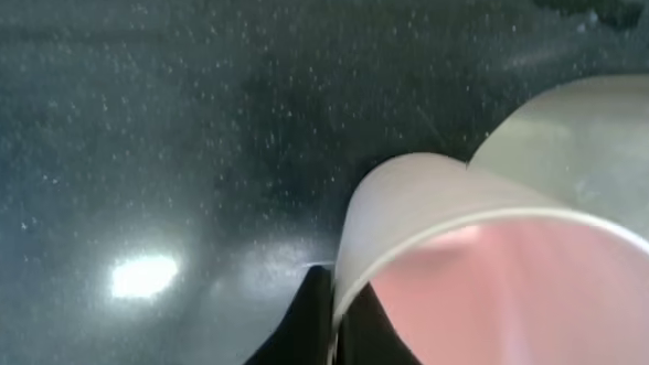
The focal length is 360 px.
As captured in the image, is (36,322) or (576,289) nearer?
(576,289)

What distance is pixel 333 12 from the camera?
146mm

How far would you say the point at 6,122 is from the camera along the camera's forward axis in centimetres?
13.0

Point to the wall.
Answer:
(435, 201)

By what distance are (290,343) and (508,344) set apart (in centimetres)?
10.0

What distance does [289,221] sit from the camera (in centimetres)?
15.8

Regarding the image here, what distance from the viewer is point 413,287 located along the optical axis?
14.7cm

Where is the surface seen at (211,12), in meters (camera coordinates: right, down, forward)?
(-0.044, -0.066, 0.137)

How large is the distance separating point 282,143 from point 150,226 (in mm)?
64

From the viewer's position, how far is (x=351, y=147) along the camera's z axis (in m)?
0.16

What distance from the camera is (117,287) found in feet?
0.48

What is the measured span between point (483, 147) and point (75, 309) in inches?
7.55

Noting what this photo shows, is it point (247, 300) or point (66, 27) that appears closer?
point (66, 27)

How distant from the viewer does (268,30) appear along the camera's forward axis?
14.3 centimetres

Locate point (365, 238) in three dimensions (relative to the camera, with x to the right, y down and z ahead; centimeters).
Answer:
(1.1, 1.6, 10.0)

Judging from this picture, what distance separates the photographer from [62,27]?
0.423 feet

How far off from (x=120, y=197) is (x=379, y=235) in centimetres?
10.8
